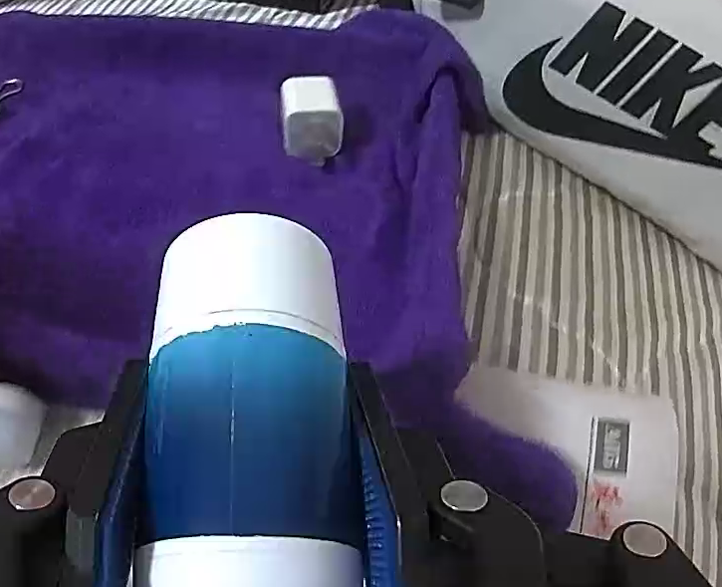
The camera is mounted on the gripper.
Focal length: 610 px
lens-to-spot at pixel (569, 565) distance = 7.5cm
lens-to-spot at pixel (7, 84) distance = 30.6cm
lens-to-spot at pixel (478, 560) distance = 7.2cm
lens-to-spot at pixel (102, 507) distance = 7.3cm
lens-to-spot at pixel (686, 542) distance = 18.7cm
